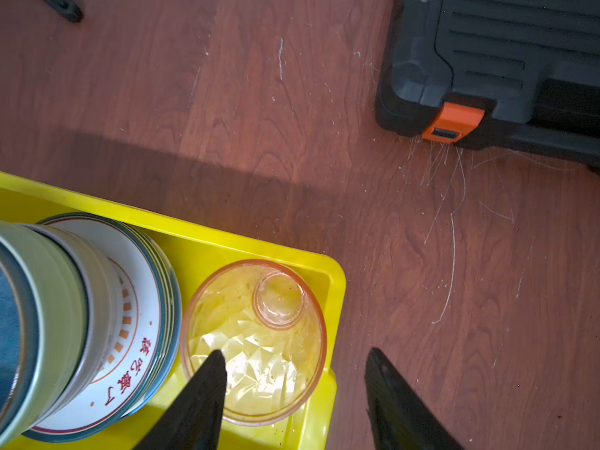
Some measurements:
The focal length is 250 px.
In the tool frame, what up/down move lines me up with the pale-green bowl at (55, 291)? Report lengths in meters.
Down 0.030 metres

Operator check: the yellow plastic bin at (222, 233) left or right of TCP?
Left

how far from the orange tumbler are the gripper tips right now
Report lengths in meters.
0.052 metres

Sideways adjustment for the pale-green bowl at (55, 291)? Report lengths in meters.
Left 0.160 metres

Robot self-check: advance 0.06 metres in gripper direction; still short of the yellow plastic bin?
Yes

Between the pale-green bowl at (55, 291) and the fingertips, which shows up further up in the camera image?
The pale-green bowl at (55, 291)

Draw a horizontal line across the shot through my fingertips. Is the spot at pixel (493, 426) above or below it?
Below

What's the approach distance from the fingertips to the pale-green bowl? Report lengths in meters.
0.072 metres

